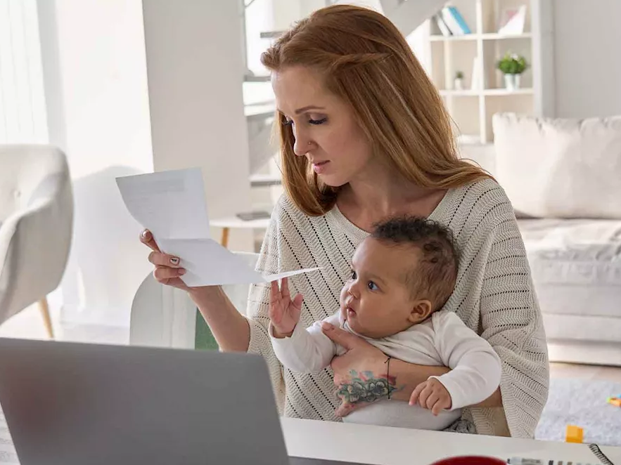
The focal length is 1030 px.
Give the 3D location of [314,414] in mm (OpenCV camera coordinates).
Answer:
(6, 296, 1676)

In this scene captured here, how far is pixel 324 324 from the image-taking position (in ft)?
5.08

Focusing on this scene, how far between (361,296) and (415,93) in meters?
0.32

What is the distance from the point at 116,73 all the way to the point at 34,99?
2.04 ft

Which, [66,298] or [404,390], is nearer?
[404,390]

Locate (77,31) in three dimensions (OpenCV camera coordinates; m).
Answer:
(-1.07, -0.93, 4.75)

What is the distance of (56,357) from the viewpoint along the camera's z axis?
2.99 feet

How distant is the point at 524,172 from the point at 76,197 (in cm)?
206

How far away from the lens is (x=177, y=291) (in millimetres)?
1852

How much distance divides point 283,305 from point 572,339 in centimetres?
257

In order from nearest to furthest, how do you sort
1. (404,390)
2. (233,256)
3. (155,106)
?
(233,256) < (404,390) < (155,106)

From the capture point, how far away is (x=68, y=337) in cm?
472

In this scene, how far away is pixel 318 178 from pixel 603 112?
512 centimetres

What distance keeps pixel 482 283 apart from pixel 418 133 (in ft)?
0.83

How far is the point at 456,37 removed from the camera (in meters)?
6.69

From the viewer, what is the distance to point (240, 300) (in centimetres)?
188

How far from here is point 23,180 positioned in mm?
4399

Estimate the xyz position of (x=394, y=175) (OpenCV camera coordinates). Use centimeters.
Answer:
(14, -9, 167)

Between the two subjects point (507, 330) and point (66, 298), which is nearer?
point (507, 330)

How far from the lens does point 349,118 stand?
1.56m

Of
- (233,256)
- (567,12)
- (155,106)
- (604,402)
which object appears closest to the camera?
(233,256)

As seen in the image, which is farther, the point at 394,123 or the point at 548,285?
the point at 548,285

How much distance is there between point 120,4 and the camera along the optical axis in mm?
4599
